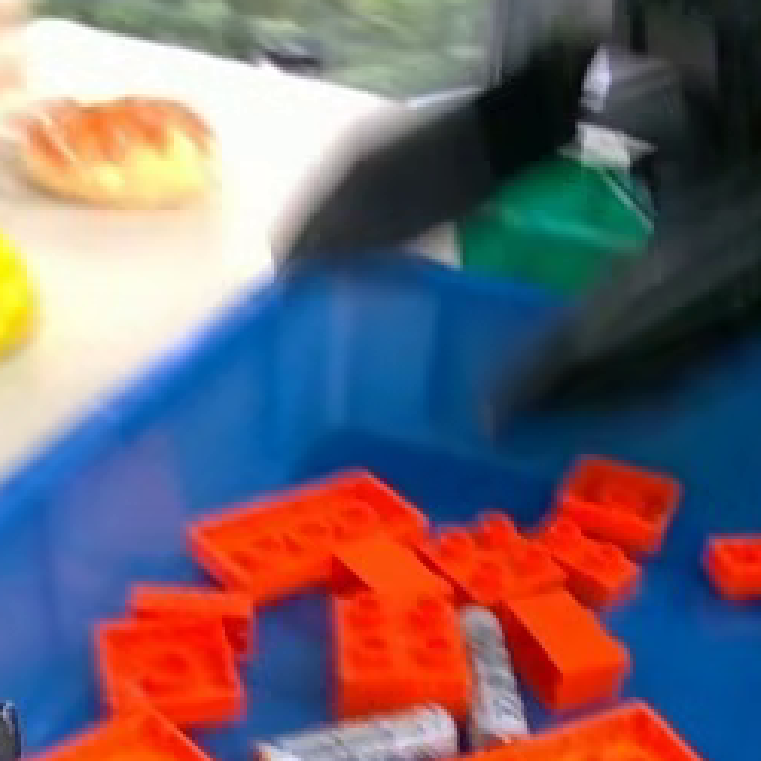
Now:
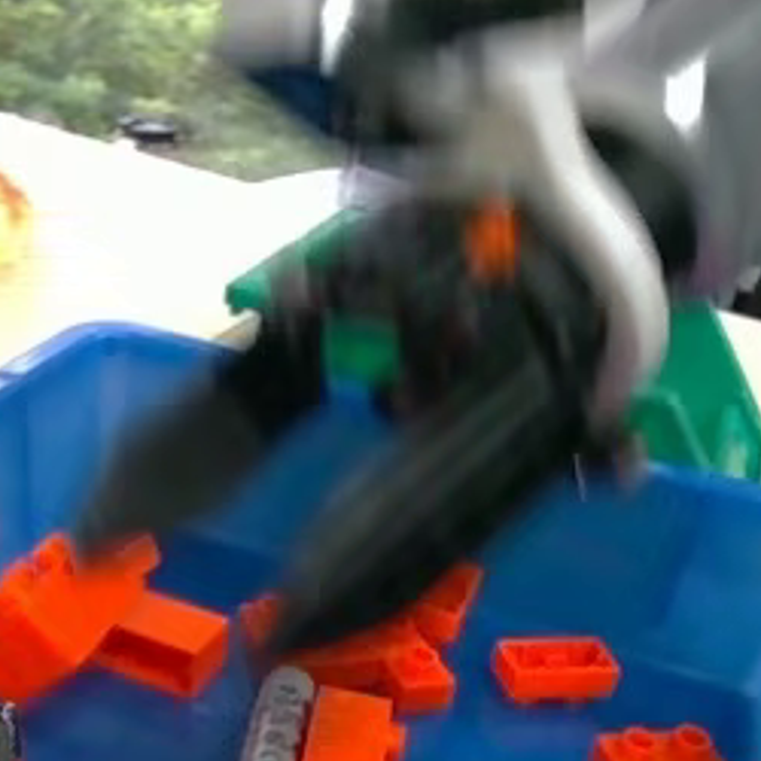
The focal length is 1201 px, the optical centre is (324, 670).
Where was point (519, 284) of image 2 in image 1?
moved
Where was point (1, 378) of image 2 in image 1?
[246, 301]
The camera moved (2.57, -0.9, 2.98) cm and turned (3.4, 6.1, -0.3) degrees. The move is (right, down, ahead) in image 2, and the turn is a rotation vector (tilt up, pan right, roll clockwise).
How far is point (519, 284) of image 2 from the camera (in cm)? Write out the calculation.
Same point in image 1: it moved, so can't triangulate
Estimated depth: about 21.7 cm
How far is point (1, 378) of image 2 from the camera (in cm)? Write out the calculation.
Same point in image 1: (246, 301)
Lens distortion: small
Corrected for the turn = (246, 301) rotated by (-3.4, -6.1, 0.3) degrees = (120, 373)
Parallax in x = 120 - 1 = 119 px
Pixels from centre = 120 - 324 = -204 px
Depth = (focal length * move right - pixels from centre * move ahead) / parallax = (1201 * 2.57 - (-204) * 2.98) / 119 = (3086.57 - (-607.92)) / 119 = 3694.49 / 119 = 31.0 cm
